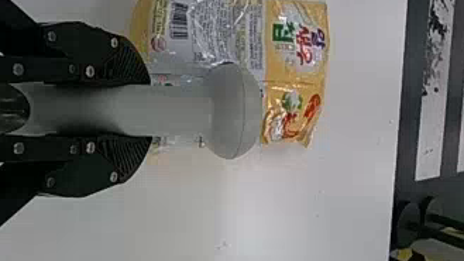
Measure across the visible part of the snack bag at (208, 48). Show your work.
Physical size ≈ 21.4 cm
Edges: (131, 26), (324, 81)
Size in pixels = sqrt((324 - 131)^2 + (81 - 26)^2) = 201 px
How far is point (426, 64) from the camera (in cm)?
219.5
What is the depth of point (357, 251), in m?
0.528
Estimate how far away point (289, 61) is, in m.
0.317
